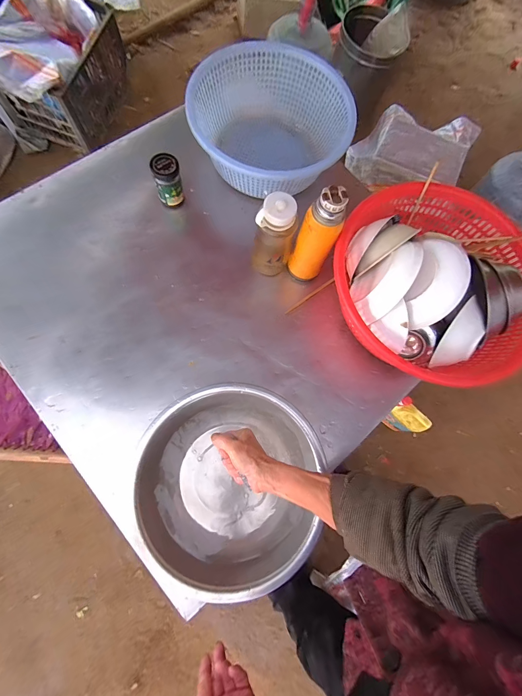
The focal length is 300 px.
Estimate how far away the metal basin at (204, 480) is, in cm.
57.1
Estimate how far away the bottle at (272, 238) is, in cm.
65.9
